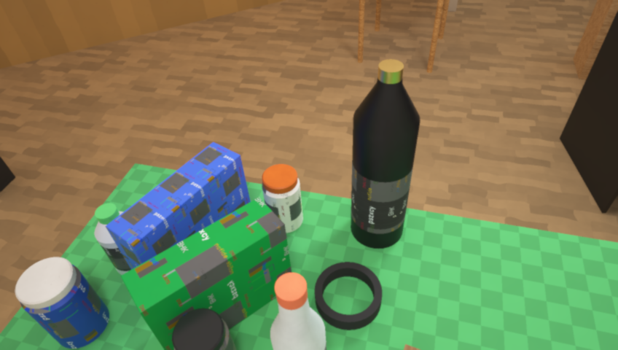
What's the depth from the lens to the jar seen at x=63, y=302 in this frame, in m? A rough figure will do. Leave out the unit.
0.55
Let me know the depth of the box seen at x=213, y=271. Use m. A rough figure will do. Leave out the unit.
0.53
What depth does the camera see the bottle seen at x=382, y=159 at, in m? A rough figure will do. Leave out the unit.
0.57
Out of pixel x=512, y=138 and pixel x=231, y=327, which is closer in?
pixel x=231, y=327
